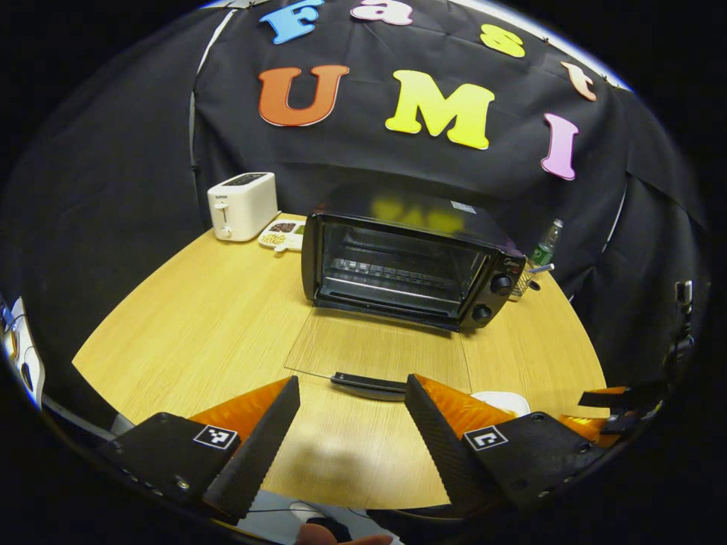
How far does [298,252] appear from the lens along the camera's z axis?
573 mm

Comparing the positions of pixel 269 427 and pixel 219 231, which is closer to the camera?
pixel 269 427

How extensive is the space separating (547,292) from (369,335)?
1.838 feet

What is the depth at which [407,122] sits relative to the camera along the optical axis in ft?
2.04

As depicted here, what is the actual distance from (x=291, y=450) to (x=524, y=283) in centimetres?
61.6

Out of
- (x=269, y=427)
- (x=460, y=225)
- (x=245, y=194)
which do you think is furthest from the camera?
(x=245, y=194)

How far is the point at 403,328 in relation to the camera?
41.3 centimetres

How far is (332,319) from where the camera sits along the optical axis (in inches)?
16.31

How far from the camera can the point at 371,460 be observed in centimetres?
21.3

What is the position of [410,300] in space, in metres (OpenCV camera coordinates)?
(0.082, 0.054, 0.412)

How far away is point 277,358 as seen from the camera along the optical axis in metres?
0.33

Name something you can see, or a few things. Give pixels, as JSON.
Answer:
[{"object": "toaster oven", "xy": [406, 261]}]

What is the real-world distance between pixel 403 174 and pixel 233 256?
57.7 centimetres

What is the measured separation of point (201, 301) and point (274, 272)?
6.80 inches

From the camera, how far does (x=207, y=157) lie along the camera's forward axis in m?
0.69

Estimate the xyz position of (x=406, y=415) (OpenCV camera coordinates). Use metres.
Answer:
(0.060, 0.222, 0.276)

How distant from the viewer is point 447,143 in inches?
25.19

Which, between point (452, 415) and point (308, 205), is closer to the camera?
point (452, 415)
